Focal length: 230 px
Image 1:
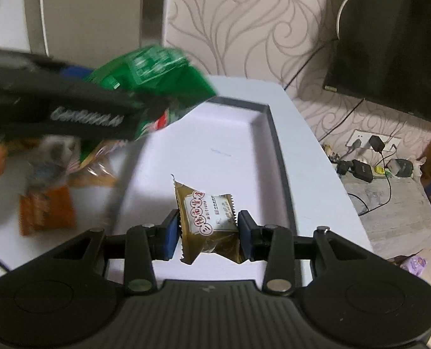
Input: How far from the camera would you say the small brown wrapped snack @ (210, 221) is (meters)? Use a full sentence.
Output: The camera sees the small brown wrapped snack @ (210, 221) at a depth of 0.124 meters.
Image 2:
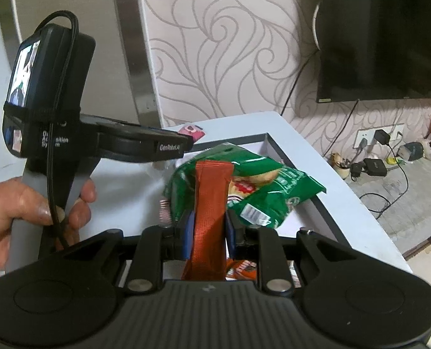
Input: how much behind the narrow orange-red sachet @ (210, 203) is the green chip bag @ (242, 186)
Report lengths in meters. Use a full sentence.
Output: The depth of the green chip bag @ (242, 186) minus the depth of the narrow orange-red sachet @ (210, 203) comes out to 0.105 meters.
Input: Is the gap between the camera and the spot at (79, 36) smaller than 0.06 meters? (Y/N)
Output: N.
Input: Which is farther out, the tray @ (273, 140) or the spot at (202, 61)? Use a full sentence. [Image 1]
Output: Comparing the tray @ (273, 140) with the spot at (202, 61), the object at greater depth is the spot at (202, 61).
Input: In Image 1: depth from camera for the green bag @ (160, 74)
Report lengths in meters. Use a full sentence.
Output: In camera coordinates, the green bag @ (160, 74) has a depth of 0.147 meters.
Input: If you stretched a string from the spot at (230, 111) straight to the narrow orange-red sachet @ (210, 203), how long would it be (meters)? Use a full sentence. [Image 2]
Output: The actual distance between the spot at (230, 111) and the narrow orange-red sachet @ (210, 203) is close to 0.571 meters.
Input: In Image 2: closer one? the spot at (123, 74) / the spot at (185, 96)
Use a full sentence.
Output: Looking at the spot at (123, 74) and the spot at (185, 96), the camera sits closer to the spot at (123, 74).
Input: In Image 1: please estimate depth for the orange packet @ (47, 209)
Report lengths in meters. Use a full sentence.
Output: By my estimate, the orange packet @ (47, 209) is 0.205 meters from the camera.
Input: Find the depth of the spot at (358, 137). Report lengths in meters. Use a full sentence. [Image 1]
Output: The spot at (358, 137) appears at a camera distance of 0.831 meters.
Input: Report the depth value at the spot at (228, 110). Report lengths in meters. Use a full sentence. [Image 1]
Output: Relative to the camera, the spot at (228, 110) sits at a depth of 0.376 meters.
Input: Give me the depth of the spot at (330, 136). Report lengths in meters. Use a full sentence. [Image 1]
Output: Looking through the camera, the spot at (330, 136) is about 0.830 meters away.
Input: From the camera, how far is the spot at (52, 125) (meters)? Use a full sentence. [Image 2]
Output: The spot at (52, 125) is at a depth of 0.100 meters.
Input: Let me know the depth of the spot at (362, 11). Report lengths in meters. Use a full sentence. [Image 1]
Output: Measured from the camera, the spot at (362, 11) is 0.396 meters away.
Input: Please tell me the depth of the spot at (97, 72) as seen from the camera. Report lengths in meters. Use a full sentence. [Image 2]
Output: Looking through the camera, the spot at (97, 72) is about 0.480 meters away.
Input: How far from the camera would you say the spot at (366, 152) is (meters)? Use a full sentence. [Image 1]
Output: The distance between the lens and the spot at (366, 152) is 0.896 meters.
